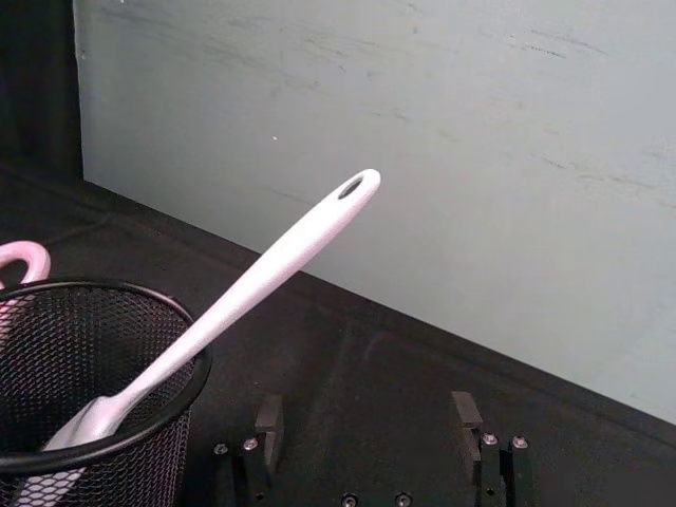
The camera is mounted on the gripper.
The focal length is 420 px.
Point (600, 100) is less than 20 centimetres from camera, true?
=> No.
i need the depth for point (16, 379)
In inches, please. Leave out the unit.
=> 7.1
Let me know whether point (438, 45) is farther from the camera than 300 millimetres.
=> Yes.
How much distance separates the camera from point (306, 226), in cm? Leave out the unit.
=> 14.5
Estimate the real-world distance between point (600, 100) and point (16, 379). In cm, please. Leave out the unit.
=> 65.9
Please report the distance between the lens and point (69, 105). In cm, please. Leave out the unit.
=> 77.1
